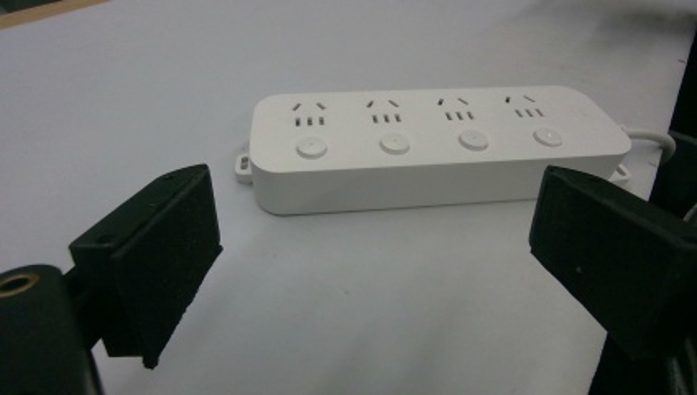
Which is further off, the point at (209, 22) or the power strip at (428, 144)?

the point at (209, 22)

In this photo, does the point at (464, 223) lie less than 300 millimetres from the point the shot was taken from? (Y/N)

Y

If I'm looking through this camera, how far away is the point at (50, 89)? Give it in mm. A rough figure will do.

272 millimetres

Camera-to-point at (196, 326) range? Give it in mm. A rough figure will do.

148 millimetres

Under 300 millimetres from the camera, the point at (387, 160)? (Y/N)

Y

Hey, which is nearer the camera, the point at (117, 178) or the point at (594, 357)?

the point at (594, 357)

